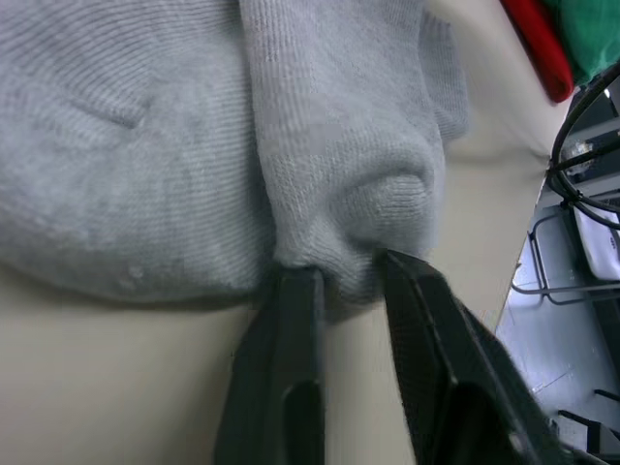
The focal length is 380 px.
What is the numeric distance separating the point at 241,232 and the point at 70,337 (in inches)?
1.42

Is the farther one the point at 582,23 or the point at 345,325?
the point at 582,23

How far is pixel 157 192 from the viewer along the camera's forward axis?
0.225ft

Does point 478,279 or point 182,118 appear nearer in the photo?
point 182,118

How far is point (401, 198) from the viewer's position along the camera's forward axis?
0.307 feet

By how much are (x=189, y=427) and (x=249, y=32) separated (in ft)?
0.279

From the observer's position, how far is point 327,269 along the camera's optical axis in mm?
89

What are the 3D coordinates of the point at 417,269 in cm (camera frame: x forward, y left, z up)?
(8.6, -2.4, -0.9)

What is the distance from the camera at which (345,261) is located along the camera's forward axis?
92 millimetres

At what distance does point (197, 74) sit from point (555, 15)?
0.336 meters

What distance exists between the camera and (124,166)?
0.068 meters

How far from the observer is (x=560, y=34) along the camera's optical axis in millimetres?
299

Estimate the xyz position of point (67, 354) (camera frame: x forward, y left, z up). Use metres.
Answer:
(0.065, 0.041, -0.021)

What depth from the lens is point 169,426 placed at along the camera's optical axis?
0.072 m

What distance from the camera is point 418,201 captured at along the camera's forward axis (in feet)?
0.321

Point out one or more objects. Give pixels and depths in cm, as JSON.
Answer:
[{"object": "socks", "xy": [340, 194], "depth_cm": 8.6}]

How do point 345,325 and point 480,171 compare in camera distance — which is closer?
point 345,325

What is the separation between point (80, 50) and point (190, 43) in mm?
24
